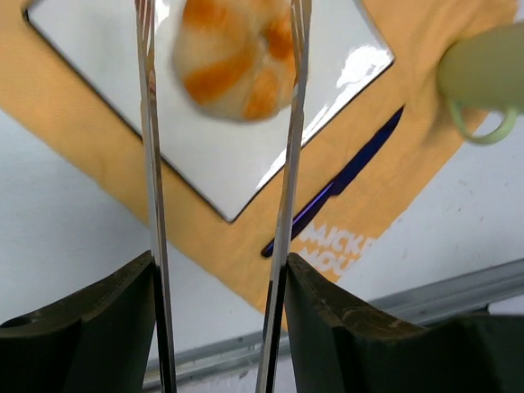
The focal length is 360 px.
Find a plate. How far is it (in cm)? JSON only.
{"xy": [225, 158], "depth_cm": 31.1}
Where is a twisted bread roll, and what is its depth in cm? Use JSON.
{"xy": [234, 60], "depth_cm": 24.6}
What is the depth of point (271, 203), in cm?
35.3
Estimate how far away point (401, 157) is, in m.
0.390
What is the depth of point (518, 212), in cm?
50.1
